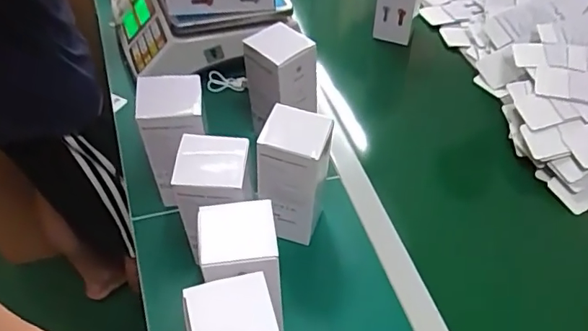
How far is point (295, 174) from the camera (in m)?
0.591
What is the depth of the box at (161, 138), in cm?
65.5
